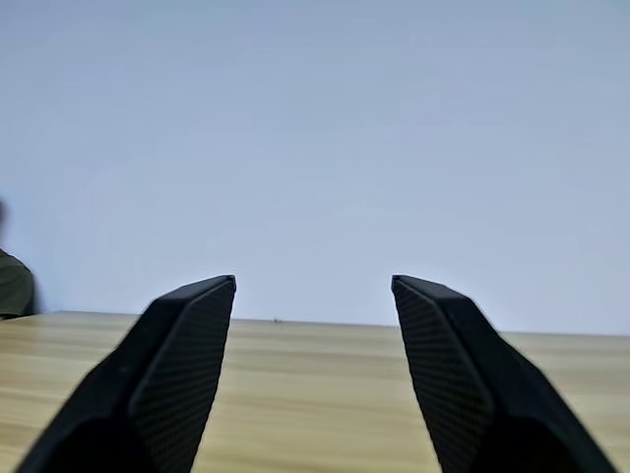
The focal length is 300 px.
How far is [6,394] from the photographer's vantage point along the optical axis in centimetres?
38.7

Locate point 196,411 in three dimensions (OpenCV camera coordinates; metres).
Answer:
(-0.030, 0.040, 0.077)

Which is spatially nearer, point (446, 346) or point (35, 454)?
point (35, 454)

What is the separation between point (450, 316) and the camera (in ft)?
0.23

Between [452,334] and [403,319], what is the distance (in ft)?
0.10

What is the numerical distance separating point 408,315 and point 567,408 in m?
0.04

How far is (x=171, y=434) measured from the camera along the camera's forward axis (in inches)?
2.53

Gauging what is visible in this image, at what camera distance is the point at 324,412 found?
350 millimetres

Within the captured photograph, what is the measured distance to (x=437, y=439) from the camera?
73mm

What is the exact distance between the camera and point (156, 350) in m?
0.06

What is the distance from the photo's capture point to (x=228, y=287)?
97mm

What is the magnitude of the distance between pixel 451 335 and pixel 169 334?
0.06 m

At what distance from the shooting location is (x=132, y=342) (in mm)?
62

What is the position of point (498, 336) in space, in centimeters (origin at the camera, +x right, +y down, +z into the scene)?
(3.9, 1.7, 6.3)

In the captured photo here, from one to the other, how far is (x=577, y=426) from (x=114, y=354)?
0.273 ft

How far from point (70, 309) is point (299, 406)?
830mm

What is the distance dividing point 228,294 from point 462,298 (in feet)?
0.23

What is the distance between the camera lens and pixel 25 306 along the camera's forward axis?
845 millimetres

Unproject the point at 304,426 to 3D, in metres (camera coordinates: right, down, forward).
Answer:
(-0.012, 0.184, 0.323)
